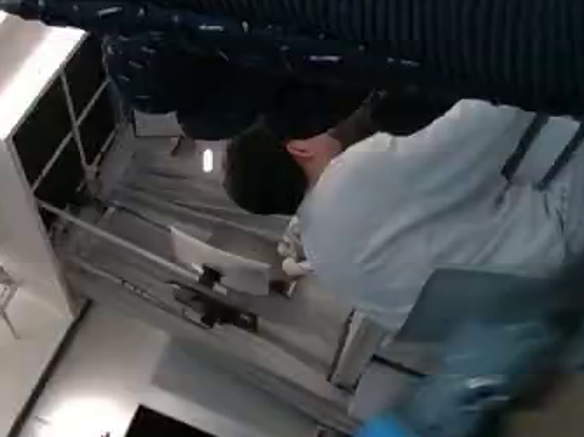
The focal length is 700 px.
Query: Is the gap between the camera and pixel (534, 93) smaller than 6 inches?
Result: yes
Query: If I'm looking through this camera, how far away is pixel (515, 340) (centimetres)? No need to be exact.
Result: 24 centimetres
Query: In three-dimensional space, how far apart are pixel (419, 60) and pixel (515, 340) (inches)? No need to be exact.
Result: 7 inches
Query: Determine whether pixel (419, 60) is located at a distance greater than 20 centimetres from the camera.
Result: no
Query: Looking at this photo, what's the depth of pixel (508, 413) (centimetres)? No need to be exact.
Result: 24 centimetres
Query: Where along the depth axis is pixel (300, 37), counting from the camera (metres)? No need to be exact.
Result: 0.08 metres
